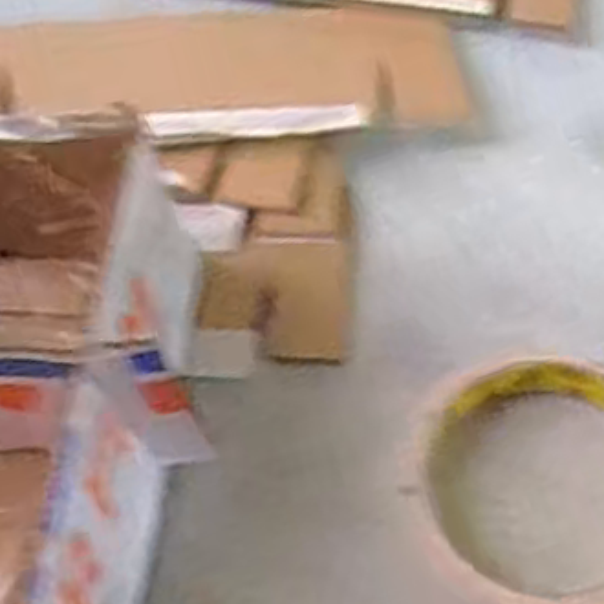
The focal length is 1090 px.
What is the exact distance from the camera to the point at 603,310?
1.293 feet

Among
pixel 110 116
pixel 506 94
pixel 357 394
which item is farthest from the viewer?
pixel 506 94

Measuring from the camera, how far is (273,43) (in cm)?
45.2

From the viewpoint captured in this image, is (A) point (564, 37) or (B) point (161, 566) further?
(A) point (564, 37)

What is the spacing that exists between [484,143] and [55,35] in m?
0.182

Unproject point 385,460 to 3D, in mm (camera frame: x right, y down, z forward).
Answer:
(28, 53, 363)

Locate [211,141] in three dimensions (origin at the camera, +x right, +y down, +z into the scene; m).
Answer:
(-0.034, -0.061, 0.420)

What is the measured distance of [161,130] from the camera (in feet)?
1.369

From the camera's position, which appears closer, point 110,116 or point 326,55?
point 110,116

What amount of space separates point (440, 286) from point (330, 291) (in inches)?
1.64

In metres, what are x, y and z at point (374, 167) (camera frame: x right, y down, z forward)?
(0.028, -0.052, 0.425)

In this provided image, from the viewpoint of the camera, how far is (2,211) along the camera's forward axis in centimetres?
37.4

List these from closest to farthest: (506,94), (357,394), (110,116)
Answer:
(110,116)
(357,394)
(506,94)

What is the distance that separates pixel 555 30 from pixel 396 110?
0.084 meters

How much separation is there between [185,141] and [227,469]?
130 mm

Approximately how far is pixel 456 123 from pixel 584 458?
14.8 cm

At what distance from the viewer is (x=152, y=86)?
444 mm

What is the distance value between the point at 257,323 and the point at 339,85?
10.9 cm

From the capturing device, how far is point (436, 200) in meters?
0.423

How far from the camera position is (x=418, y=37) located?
452mm

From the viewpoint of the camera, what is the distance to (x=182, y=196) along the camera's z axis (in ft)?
1.344

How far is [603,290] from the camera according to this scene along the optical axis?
0.399 meters

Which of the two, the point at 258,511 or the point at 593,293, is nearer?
the point at 258,511
